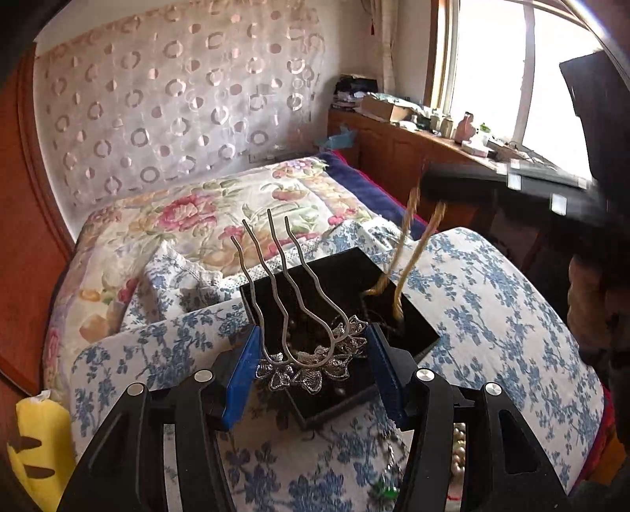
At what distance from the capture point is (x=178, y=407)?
2.24 inches

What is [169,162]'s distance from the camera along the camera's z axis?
1.494 metres

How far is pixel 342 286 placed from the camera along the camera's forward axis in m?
0.254

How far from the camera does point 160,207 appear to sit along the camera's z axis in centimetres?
94.6

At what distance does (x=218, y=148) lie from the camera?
1648 millimetres

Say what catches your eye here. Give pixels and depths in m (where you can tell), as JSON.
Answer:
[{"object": "black open jewelry box", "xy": [417, 315], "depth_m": 0.193}, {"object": "gold rope necklace", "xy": [418, 253]}]

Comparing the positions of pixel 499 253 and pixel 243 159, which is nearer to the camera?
pixel 499 253

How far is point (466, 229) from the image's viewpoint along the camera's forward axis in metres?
0.393

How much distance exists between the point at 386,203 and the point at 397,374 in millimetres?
1024

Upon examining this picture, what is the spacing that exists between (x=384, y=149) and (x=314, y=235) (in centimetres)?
116.8

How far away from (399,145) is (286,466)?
5.620 feet

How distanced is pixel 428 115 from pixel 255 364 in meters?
1.945

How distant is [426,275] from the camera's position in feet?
0.995

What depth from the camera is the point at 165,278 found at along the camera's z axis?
586 mm

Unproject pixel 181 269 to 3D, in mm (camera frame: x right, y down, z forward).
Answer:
(-398, 5, 646)

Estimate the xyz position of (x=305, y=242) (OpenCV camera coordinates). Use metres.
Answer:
(-0.029, -0.077, 0.730)

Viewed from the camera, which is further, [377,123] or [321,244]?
[377,123]

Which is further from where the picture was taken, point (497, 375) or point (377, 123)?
point (377, 123)
